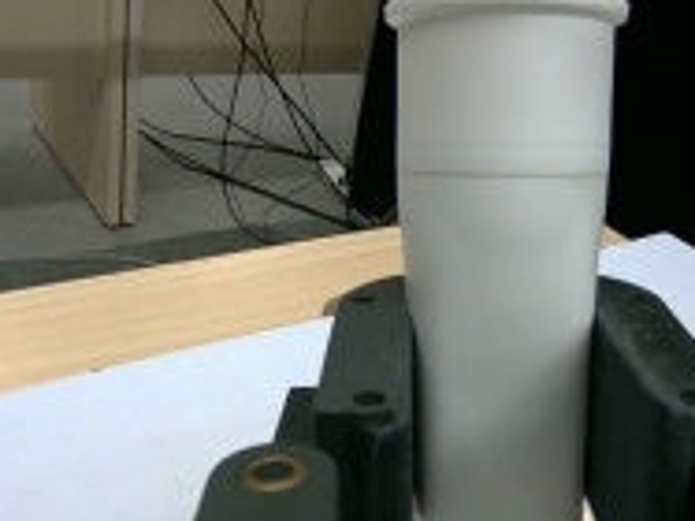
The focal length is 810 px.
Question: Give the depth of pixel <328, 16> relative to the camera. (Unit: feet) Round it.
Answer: 6ft

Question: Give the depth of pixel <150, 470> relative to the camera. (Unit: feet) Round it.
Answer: 1ft

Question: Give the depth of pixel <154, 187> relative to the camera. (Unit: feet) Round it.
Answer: 7ft

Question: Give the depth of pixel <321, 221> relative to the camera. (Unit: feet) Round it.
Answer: 7ft

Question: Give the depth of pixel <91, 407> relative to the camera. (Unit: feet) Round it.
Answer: 1ft

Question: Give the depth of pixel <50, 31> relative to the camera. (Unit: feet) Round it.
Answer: 5ft

